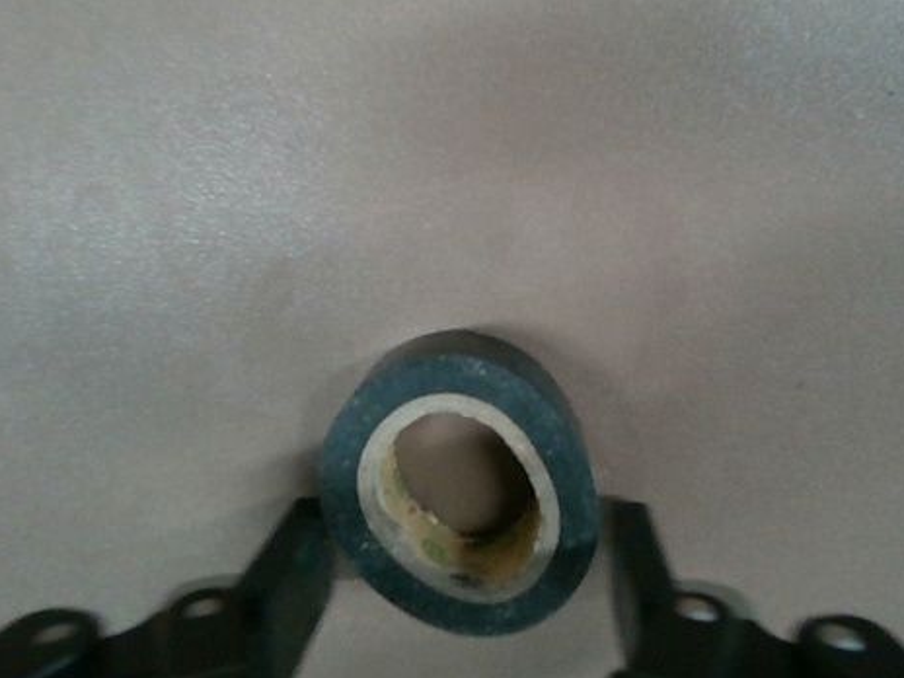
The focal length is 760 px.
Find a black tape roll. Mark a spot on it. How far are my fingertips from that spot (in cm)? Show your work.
Where the fingertips would meet: at (469, 570), depth ≈ 16.4 cm
Black tape roll: at (491, 583), depth ≈ 13.7 cm
Ahead = object depth - fingertip depth = 13.7 - 16.4 = -2.7 cm
Right of the fingertips ≈ 0.6 cm
Down from the fingertips ≈ -0.8 cm
Total distance = √(ahead² + right² + down²) = √((-2.7)² + 0.6² + (-0.8)²) = 2.9 cm
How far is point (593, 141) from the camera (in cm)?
13.7
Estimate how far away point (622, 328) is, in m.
0.14
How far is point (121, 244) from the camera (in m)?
0.14
